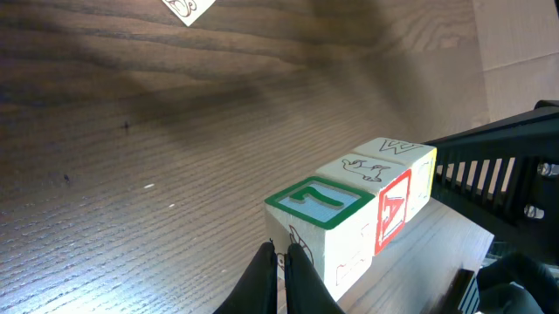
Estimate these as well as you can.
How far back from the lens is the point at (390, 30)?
It's roughly 38.0 cm from the lens.
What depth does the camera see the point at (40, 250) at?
It's 13.0 cm away.
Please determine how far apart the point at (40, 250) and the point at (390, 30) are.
About 42.0 cm apart.
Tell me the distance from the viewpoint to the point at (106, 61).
About 15.3 cm.
